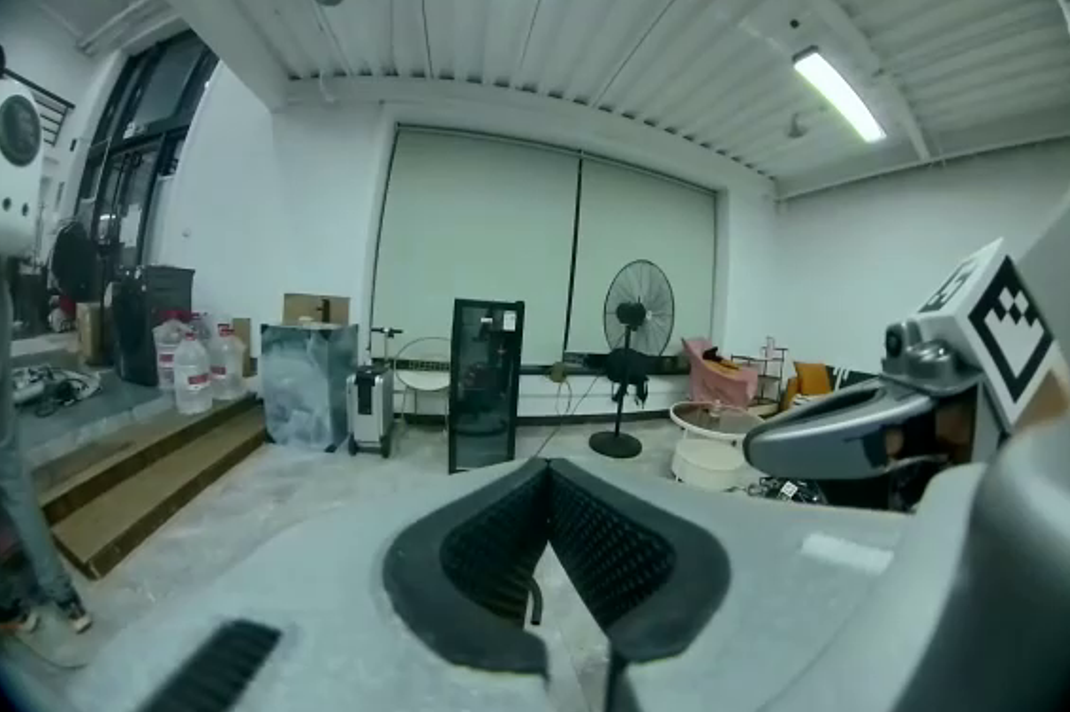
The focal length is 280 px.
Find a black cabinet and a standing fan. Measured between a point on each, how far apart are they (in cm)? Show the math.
Black cabinet: at (487, 379), depth ≈ 154.8 cm
Standing fan: at (635, 315), depth ≈ 205.5 cm
Offset across the image ≈ 105.0 cm
Depth offset = 205.5 − 154.8 = 50.7 cm
Distance = √(offset across the image² + depth offset²) = √(105.0² + 50.7²) = 116.6 cm
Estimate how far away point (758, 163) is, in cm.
270.8
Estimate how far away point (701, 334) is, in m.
3.10
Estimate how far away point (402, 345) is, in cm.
234.6
